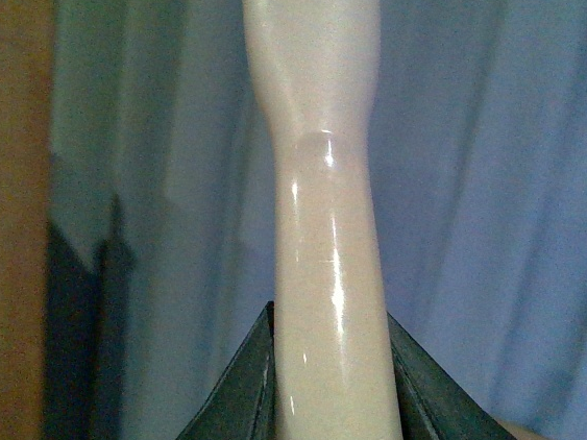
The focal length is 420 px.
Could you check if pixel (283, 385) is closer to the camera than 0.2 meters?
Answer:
yes
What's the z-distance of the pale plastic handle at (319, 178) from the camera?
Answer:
~0.093 meters
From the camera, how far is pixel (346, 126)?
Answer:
~0.100 meters
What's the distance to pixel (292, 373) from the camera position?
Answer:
~0.077 meters
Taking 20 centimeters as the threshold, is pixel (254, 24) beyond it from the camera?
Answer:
no
